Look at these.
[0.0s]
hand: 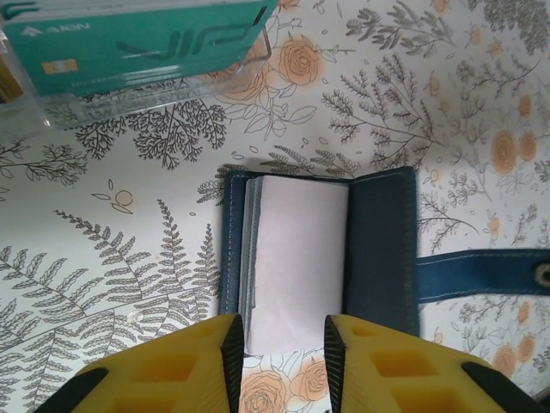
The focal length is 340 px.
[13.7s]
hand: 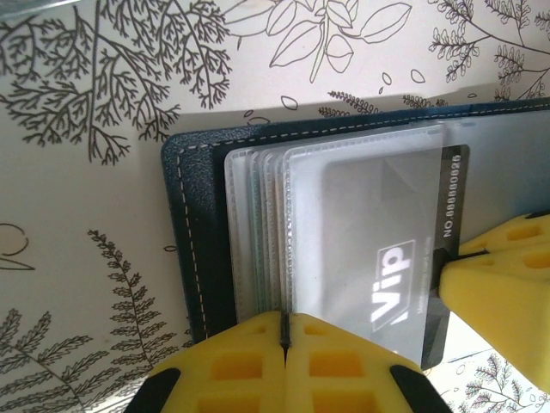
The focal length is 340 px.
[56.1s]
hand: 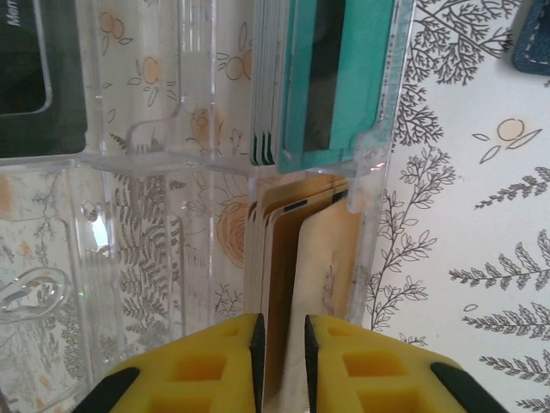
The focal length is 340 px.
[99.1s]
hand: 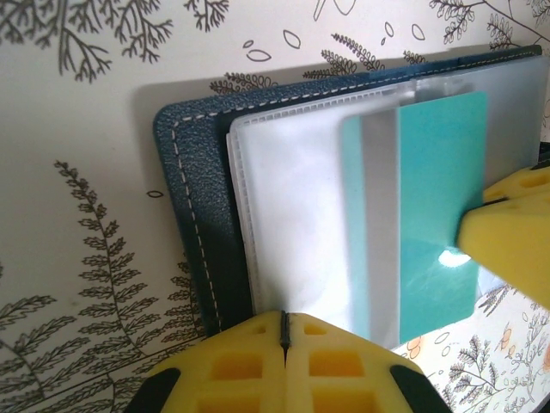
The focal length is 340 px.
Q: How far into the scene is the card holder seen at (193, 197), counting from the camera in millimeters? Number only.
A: 75
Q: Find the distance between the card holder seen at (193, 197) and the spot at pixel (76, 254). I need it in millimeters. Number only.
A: 26
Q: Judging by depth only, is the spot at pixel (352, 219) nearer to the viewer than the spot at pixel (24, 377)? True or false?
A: false
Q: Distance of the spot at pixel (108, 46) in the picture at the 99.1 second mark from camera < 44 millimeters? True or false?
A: false
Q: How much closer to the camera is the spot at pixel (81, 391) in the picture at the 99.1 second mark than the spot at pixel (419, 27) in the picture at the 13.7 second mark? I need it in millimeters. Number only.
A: 29
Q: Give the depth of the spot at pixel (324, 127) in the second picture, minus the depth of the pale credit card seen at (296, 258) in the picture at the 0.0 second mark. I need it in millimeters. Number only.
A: -87
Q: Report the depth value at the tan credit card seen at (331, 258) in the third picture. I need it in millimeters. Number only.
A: 117
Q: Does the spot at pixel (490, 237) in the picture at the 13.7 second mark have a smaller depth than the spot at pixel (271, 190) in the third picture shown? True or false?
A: false
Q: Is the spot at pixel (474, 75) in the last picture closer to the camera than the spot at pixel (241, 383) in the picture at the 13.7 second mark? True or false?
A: false
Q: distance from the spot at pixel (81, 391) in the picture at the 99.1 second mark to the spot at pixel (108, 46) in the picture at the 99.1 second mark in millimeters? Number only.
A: 73
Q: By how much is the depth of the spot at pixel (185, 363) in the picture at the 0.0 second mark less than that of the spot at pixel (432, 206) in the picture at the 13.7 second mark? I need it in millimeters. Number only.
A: 34
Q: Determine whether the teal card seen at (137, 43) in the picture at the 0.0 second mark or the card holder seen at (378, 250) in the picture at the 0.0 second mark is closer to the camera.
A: teal card
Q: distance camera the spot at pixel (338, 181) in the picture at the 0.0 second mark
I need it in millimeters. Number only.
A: 213
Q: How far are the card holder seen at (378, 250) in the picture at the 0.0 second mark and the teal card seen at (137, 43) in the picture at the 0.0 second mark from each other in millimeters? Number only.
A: 148
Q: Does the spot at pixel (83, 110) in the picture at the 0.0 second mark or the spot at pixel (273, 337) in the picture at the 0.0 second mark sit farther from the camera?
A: spot at pixel (273, 337) in the picture at the 0.0 second mark
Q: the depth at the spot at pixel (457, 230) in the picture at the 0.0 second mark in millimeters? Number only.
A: 276
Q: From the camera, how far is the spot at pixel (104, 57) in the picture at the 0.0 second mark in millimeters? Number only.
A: 123
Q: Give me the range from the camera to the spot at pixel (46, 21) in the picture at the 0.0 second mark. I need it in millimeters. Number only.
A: 97
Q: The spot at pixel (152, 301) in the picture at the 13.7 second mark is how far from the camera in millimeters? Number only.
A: 86
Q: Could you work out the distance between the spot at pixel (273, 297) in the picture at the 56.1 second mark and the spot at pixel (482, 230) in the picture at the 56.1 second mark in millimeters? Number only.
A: 81
